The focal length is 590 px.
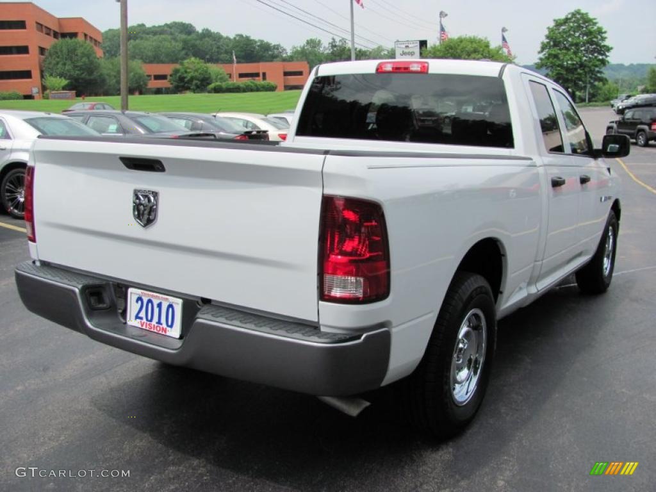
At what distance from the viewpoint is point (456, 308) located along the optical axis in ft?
9.09

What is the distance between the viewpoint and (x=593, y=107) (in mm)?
71375

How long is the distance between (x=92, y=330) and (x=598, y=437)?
2605 mm

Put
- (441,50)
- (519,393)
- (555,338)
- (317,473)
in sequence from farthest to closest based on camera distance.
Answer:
(441,50)
(555,338)
(519,393)
(317,473)

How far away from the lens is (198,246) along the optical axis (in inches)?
98.9

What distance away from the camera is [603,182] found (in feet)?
16.6

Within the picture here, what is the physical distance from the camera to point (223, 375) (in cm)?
241

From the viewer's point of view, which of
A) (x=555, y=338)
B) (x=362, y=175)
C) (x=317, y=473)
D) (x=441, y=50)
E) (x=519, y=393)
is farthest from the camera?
(x=441, y=50)

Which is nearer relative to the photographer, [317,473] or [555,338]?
[317,473]

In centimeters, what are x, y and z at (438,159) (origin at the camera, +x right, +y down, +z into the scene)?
(50, -39, 266)

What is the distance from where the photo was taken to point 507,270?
11.1ft

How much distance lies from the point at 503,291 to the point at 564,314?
2021 mm

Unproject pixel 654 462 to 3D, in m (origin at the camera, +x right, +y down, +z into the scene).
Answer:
(1.58, 1.05, 2.84)

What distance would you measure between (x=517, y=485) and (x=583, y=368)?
5.23ft

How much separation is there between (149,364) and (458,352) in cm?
213

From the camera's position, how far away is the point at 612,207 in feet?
18.7

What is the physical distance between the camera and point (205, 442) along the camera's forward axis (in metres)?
3.01

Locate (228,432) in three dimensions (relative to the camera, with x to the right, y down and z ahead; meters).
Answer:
(-0.53, 0.98, 3.11)

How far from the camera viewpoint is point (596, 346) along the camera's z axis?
4348 millimetres

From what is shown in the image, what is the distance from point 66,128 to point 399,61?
26.1ft

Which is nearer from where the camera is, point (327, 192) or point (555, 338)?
point (327, 192)

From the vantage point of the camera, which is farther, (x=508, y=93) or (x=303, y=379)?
(x=508, y=93)

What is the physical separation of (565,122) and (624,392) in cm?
209
